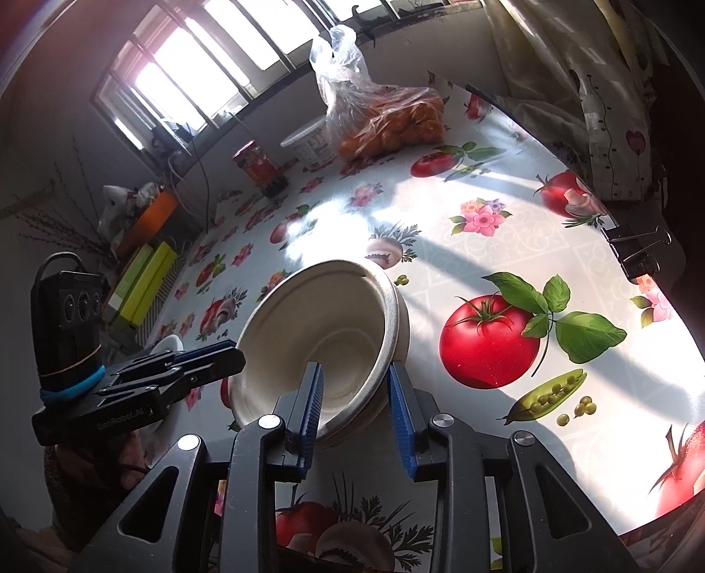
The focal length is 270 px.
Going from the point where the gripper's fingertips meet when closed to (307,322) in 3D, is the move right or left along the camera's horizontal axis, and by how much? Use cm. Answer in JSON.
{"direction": "left", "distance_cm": 3.6}

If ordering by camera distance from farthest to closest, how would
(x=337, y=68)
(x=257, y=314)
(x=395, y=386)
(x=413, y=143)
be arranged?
(x=413, y=143), (x=337, y=68), (x=257, y=314), (x=395, y=386)

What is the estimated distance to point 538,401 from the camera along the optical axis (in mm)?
122

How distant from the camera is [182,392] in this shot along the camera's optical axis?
0.454ft

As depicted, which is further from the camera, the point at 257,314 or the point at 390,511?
the point at 257,314

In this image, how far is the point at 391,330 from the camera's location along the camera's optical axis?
0.130 metres

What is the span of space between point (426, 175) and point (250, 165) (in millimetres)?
398

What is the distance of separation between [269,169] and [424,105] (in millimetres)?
365

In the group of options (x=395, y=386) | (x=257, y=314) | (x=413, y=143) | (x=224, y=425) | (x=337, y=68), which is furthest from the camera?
(x=413, y=143)

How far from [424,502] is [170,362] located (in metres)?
0.210

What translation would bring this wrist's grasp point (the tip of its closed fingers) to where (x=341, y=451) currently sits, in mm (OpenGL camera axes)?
(-9, -70, -40)

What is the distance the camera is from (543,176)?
0.204m

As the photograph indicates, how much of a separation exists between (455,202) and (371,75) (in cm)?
48.4

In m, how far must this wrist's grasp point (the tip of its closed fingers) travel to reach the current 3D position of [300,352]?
0.092

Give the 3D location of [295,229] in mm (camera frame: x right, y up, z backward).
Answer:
(-87, 108, -402)

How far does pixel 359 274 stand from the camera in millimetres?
180

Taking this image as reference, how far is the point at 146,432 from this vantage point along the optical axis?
13.03 inches

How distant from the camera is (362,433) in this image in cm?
17.0

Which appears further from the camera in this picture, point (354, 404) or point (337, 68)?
point (337, 68)

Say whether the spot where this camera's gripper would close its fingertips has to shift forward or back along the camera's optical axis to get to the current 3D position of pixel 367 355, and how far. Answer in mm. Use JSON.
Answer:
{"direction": "forward", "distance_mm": 54}

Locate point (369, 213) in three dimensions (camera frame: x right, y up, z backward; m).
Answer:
(0.021, 0.106, -0.320)

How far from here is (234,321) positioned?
1.132 feet

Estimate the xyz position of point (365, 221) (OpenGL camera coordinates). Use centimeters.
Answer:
(1.6, 9.3, -31.2)

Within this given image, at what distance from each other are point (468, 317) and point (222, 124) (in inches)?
31.13

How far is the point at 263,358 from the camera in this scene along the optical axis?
20.1 centimetres

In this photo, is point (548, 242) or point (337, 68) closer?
point (548, 242)

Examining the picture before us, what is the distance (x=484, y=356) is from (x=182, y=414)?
0.369m
